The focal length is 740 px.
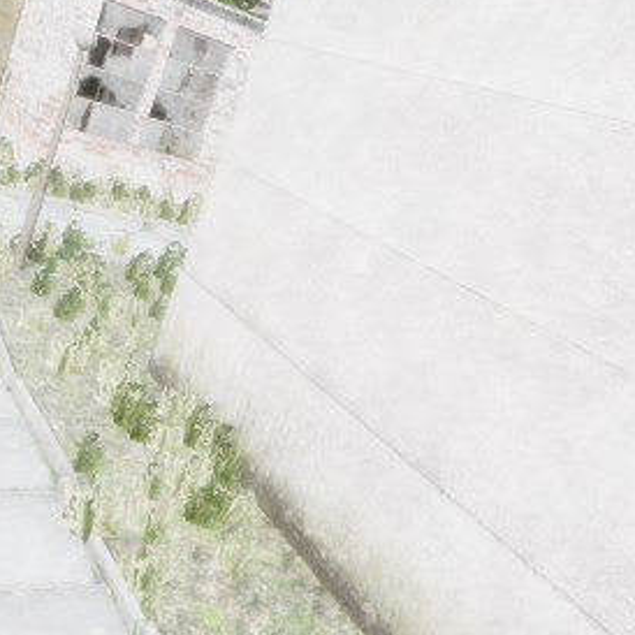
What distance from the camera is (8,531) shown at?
504 cm

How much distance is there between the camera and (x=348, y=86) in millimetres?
6493

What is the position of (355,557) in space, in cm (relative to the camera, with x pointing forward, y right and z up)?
(596, 22, -176)

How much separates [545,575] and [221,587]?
2.19 meters

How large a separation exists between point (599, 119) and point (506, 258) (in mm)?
1040

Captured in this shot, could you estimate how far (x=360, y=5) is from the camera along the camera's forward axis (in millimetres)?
6483

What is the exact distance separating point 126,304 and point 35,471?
12.9ft

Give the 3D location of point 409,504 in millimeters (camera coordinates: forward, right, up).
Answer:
(5641, 589, -1283)

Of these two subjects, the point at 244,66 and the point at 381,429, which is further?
the point at 244,66

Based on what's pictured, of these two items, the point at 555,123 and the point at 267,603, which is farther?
the point at 267,603

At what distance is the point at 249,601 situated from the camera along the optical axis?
5591mm

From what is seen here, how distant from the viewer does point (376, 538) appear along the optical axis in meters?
5.83

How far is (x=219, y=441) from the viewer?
6990 mm

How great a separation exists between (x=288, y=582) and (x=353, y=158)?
3.44 meters

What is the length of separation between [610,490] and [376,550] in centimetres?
185

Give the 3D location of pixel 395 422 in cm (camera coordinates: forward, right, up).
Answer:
(580, 52, -74)

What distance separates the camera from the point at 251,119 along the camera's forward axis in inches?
296

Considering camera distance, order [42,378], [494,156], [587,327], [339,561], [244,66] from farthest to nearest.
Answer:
1. [244,66]
2. [42,378]
3. [339,561]
4. [494,156]
5. [587,327]

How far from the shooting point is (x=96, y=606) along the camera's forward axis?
16.0 feet

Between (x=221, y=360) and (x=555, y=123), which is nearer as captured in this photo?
(x=555, y=123)

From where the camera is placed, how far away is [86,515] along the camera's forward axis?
199 inches

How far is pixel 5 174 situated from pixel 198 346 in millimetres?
8206

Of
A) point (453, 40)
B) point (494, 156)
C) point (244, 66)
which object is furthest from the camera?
point (244, 66)
